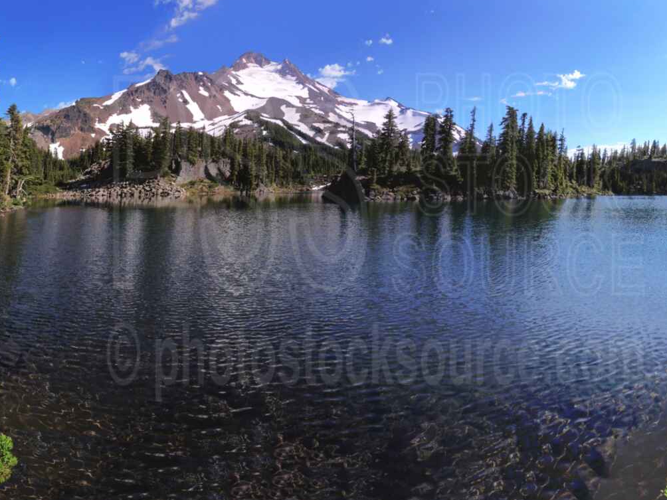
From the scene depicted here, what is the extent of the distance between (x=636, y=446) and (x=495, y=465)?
4105mm

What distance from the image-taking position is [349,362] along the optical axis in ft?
65.0

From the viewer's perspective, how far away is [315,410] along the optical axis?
52.4ft

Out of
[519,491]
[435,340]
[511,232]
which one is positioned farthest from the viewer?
[511,232]

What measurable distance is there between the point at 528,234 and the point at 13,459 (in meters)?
58.4

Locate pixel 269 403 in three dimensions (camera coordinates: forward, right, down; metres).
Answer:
(16.43, -1.89, 4.73)

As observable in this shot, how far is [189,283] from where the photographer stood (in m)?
33.7

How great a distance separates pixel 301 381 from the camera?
18085 millimetres

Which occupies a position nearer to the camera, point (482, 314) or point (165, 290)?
point (482, 314)

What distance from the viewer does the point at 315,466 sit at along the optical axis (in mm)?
12977

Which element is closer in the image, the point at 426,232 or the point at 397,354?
the point at 397,354

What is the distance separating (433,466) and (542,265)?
30.8 metres

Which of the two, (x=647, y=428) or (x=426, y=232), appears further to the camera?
(x=426, y=232)

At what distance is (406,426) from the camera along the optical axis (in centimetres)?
1485

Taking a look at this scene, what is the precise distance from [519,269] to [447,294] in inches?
413

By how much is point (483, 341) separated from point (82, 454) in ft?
50.2

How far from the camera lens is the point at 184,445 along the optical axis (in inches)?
550

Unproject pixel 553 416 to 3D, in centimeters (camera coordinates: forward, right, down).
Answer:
(1521, 659, 495)

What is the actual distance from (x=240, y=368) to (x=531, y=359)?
36.1 ft

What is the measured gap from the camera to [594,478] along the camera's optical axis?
12.2 meters

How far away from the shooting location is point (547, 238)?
5811 cm

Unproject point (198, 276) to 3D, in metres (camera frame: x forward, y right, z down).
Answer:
(36.03, -8.81, 1.78)

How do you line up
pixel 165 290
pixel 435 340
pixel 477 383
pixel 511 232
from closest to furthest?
pixel 477 383 < pixel 435 340 < pixel 165 290 < pixel 511 232
